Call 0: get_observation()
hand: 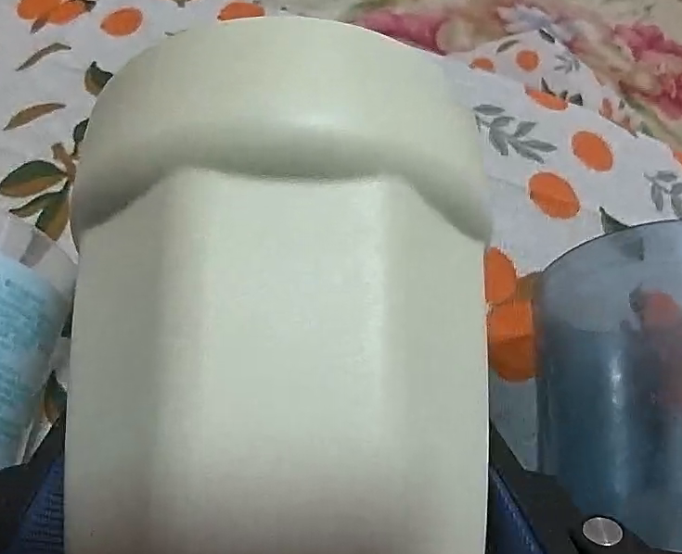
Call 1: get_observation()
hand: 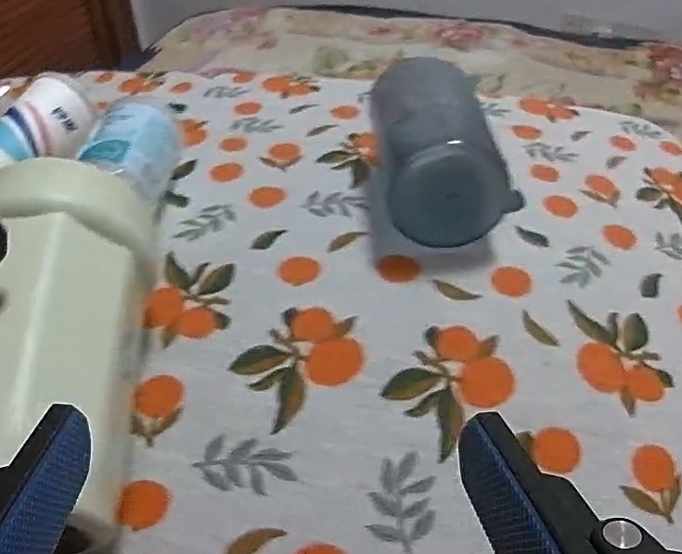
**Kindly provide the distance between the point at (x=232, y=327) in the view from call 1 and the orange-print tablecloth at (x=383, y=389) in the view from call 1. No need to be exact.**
That's roughly 8 cm.

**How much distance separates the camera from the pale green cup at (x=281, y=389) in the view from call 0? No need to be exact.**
Estimated at 7 cm.

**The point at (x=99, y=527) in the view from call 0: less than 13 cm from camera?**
Yes.

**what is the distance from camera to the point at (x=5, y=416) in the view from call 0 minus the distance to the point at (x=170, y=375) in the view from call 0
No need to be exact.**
The gap is 3 cm.

